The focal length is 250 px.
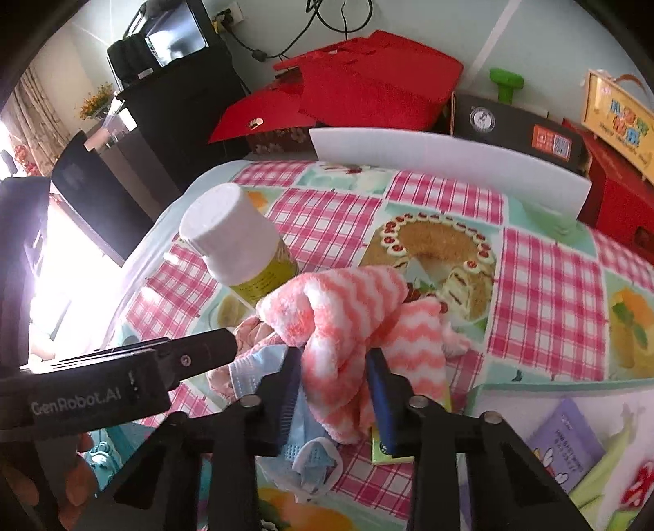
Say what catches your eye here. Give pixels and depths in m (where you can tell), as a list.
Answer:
- white-capped bottle [237, 245]: 0.140 m
- green packet [379, 457]
- pink floral cloth [249, 331]: 0.183 m
- blue face mask [311, 454]: 0.121 m
- pink-and-white zigzag towel [348, 306]: 0.117 m
- white board [450, 151]: 0.246 m

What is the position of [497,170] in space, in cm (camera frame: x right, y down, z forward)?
(19.7, -13.9, 22.7)

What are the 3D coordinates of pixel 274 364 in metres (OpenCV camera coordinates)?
(-0.035, 0.047, 0.146)

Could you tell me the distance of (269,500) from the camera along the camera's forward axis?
4.82 inches

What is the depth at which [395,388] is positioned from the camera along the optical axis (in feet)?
0.285

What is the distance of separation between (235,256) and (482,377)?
0.176m

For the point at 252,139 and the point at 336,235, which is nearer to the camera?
the point at 336,235

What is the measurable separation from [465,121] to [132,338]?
461 mm

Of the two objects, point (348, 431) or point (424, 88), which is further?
point (424, 88)

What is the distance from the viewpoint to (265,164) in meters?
0.347

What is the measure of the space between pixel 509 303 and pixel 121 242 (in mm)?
774

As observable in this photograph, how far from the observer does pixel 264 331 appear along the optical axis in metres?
0.179

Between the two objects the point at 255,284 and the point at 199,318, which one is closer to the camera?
the point at 255,284

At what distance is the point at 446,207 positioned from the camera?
0.215 meters

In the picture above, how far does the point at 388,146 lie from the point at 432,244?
173 millimetres

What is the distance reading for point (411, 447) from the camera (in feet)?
0.205

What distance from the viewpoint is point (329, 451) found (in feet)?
0.408

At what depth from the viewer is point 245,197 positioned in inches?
5.39
